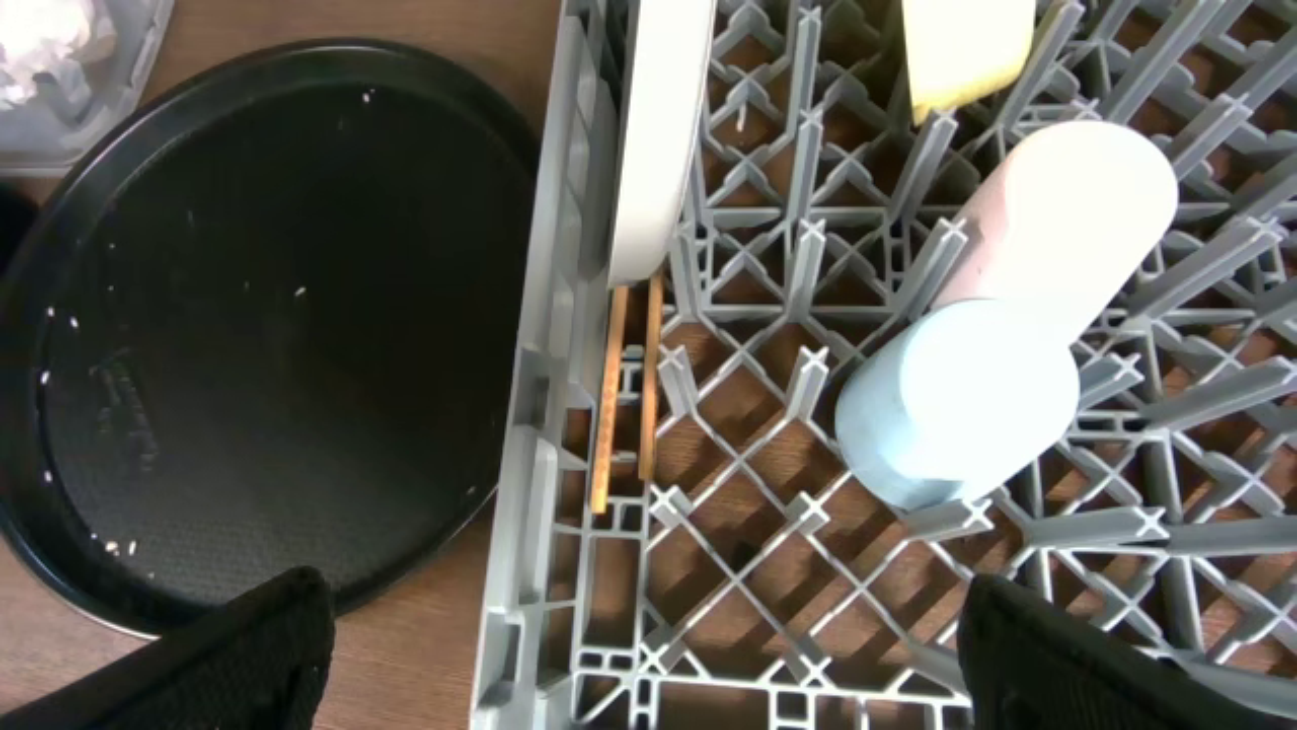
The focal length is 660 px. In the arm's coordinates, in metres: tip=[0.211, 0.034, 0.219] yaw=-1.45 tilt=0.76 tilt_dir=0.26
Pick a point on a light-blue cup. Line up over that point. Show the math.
Light-blue cup: at (957, 408)
Where the gripper would land: (706, 591)
Offset right in the picture: about 0.088 m
Offset up in the picture: about 0.058 m
Picture right, in the arm's axes = (cos(yaw), sin(yaw)) = (cos(-1.45), sin(-1.45)) = (0.121, -0.993)
Picture up, in the arm's axes = (-sin(yaw), cos(yaw)) = (0.993, 0.121)
Move = offset right * picture right + offset up * picture up = 0.088 * (0.121, -0.993) + 0.058 * (0.993, 0.121) = (0.068, -0.080) m
Target = tip + move = (0.211, 0.034) + (0.068, -0.080) = (0.279, -0.046) m
Distance to move = sqrt(0.068^2 + (-0.080)^2) = 0.105 m
Lined up before moving (within 0.02 m)? 0.105 >= 0.02, so no
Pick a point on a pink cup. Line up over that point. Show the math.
Pink cup: at (1075, 193)
Where the gripper would land: (706, 591)
Offset right in the picture: about 0.136 m
Offset up in the picture: about 0.132 m
Picture right, in the arm's axes = (cos(yaw), sin(yaw)) = (cos(-1.45), sin(-1.45)) = (0.121, -0.993)
Picture up, in the arm's axes = (-sin(yaw), cos(yaw)) = (0.993, 0.121)
Move = offset right * picture right + offset up * picture up = 0.136 * (0.121, -0.993) + 0.132 * (0.993, 0.121) = (0.148, -0.119) m
Target = tip + move = (0.211, 0.034) + (0.148, -0.119) = (0.359, -0.085) m
Distance to move = sqrt(0.148^2 + (-0.119)^2) = 0.190 m
Lined up before moving (within 0.02 m)? 0.190 >= 0.02, so no
